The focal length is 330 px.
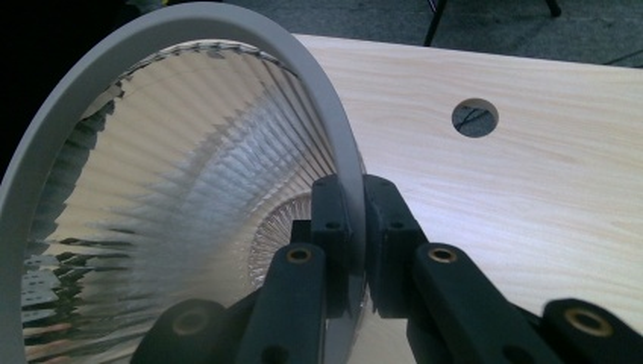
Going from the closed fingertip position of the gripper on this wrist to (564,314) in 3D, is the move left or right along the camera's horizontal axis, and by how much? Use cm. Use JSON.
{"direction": "right", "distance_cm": 3.2}

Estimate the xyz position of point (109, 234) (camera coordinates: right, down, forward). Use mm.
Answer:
(-134, 34, 207)

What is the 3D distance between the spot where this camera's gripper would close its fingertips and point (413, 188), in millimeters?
280

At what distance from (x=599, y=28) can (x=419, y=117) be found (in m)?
1.051

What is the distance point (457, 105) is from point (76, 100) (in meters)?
0.363

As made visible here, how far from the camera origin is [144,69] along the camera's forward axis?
7.16 inches

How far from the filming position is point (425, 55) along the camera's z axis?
0.417 metres

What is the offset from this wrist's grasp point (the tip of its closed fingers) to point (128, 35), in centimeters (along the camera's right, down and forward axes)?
(-10.5, -7.9, 5.0)

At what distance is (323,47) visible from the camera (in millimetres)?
462

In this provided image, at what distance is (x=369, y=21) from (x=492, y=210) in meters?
1.121

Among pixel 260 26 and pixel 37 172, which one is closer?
pixel 260 26

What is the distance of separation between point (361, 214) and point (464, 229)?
0.962ft

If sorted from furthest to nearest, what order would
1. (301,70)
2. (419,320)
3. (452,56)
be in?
(452,56) → (301,70) → (419,320)

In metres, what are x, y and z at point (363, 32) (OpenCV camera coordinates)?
(0.162, -0.571, 1.261)

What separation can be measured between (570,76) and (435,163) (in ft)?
0.569

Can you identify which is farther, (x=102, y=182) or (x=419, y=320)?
(x=102, y=182)

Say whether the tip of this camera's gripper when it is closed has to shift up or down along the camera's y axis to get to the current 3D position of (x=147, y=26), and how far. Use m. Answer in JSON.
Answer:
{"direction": "up", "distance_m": 0.080}

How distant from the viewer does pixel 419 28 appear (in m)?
1.198

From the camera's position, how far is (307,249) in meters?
0.070

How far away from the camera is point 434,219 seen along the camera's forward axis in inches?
14.17

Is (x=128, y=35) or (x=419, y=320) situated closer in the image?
(x=419, y=320)

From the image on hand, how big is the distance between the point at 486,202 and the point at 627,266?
0.129 m

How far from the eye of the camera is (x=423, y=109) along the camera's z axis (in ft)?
1.303

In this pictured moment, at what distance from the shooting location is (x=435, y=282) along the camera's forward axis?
0.061 metres

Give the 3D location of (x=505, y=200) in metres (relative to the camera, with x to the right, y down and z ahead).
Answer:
(0.194, 0.021, 0.345)

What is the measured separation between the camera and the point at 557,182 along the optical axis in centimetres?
33.6

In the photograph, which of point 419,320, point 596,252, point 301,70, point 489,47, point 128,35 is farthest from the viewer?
point 489,47
